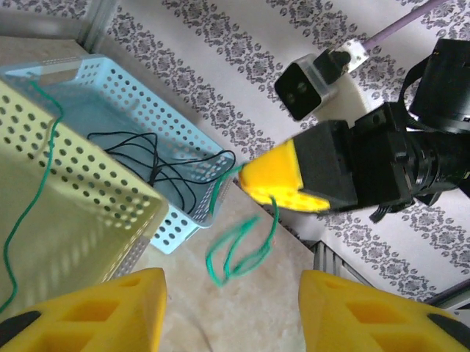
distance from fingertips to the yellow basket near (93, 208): 30.6 cm
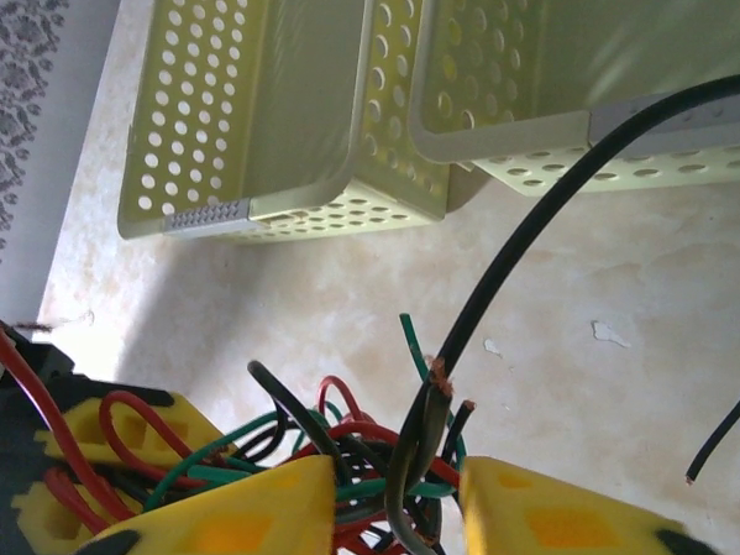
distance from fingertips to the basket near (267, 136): 32.9 cm
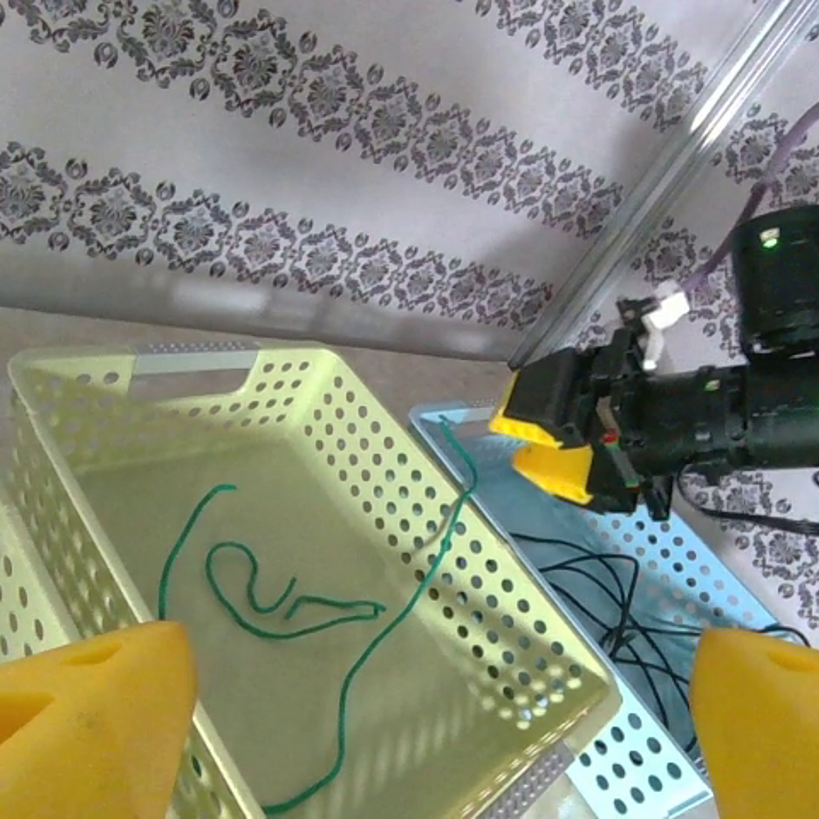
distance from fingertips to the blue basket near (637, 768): 33.1 cm
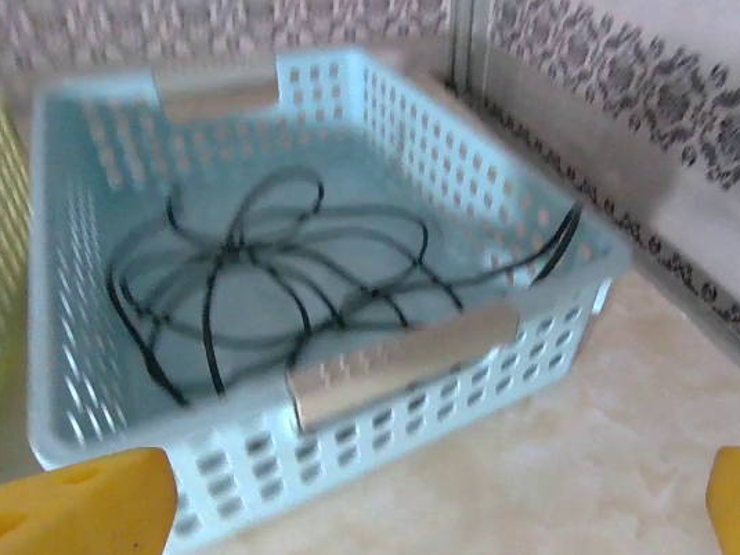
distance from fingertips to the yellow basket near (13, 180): 36.6 cm
